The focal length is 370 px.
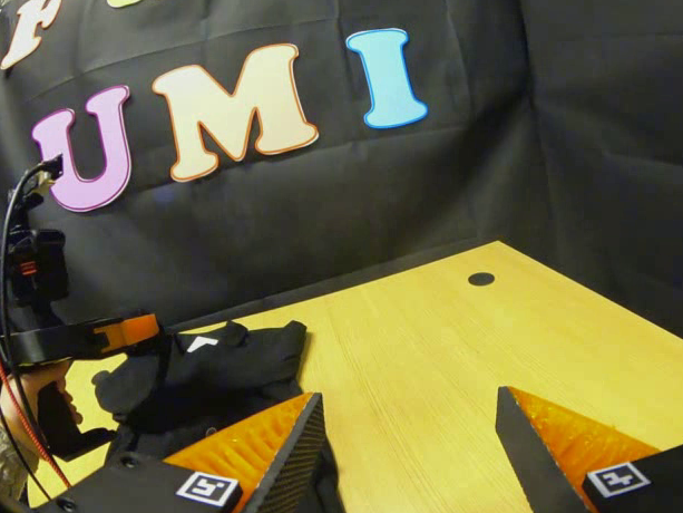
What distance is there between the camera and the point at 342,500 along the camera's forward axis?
0.284 metres

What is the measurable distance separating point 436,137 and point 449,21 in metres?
0.374

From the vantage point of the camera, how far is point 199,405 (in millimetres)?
440

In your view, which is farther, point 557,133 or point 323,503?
point 557,133

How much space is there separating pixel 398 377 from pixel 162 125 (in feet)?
2.516

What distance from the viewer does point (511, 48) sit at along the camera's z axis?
786 millimetres

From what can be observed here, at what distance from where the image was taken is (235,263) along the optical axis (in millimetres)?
859

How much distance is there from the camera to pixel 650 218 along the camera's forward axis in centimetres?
63.5

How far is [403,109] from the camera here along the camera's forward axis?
811mm

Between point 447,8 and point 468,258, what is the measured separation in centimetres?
75.1

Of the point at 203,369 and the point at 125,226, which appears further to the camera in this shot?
the point at 125,226

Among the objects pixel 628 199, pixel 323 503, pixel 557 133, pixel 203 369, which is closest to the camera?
pixel 323 503

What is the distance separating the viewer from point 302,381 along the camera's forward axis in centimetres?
49.2

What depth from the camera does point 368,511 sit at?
264 millimetres

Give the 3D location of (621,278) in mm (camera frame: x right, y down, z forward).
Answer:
(739, 63, 773)

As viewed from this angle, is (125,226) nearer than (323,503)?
No

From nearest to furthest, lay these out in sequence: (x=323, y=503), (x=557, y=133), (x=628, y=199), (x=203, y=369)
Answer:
(x=323, y=503) < (x=203, y=369) < (x=628, y=199) < (x=557, y=133)

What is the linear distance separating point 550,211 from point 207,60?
1.048 metres

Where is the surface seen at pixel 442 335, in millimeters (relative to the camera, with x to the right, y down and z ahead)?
(149, 132, 521)

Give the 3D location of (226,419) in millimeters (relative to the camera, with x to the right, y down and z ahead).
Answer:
(-155, 233, 413)

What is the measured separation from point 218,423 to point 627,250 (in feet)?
3.209

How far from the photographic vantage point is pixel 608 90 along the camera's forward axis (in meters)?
0.609

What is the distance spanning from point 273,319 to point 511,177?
0.743 metres
